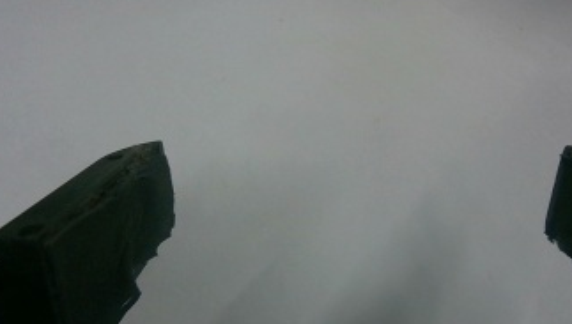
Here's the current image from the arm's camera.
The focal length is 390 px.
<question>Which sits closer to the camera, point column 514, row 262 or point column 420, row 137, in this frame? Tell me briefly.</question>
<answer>Point column 514, row 262, by the look of it.</answer>
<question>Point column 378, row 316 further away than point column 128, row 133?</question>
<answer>Nope.</answer>
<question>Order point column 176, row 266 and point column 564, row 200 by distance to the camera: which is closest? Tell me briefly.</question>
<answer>The closer one is point column 564, row 200.</answer>
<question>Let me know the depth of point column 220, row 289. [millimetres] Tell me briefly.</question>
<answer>About 130 millimetres.</answer>
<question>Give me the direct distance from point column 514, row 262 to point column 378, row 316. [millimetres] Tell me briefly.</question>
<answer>They're about 61 millimetres apart.</answer>
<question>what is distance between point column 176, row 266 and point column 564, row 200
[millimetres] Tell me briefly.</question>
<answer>About 114 millimetres apart.</answer>
